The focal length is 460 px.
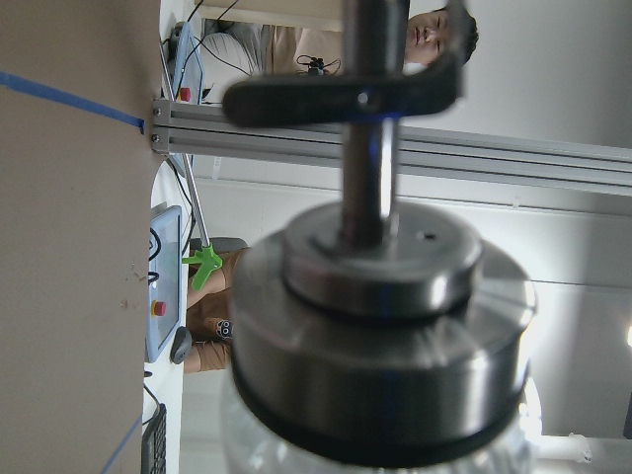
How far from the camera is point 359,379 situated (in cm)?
11.9

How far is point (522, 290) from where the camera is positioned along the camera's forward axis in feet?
0.50

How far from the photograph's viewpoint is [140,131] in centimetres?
54.5

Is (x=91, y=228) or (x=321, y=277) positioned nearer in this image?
(x=321, y=277)

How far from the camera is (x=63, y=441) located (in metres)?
0.42

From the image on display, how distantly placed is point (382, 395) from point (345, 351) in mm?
15

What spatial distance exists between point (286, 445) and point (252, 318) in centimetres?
4.2

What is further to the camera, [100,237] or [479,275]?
[100,237]

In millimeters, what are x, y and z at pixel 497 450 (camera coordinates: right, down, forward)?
(69, 82, 174)

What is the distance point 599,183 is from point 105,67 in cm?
60.2

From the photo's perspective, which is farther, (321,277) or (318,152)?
(318,152)

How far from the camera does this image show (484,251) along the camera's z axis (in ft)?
0.53

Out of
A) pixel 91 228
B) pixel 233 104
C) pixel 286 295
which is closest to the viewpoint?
pixel 233 104

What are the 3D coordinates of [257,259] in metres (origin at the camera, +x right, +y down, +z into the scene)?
(-0.022, 0.009, 0.165)

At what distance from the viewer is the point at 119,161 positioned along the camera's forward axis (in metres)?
0.50

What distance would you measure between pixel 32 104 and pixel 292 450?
1.028 feet

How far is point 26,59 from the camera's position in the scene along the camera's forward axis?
31.6 cm

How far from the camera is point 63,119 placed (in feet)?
1.23

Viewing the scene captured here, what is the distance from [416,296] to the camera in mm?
128

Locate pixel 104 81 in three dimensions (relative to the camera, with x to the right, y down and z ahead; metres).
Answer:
(-0.206, -0.149, 0.442)

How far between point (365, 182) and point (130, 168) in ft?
1.49

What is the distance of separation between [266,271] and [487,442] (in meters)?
0.09

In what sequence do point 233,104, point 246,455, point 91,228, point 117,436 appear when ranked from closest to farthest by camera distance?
point 233,104
point 246,455
point 91,228
point 117,436
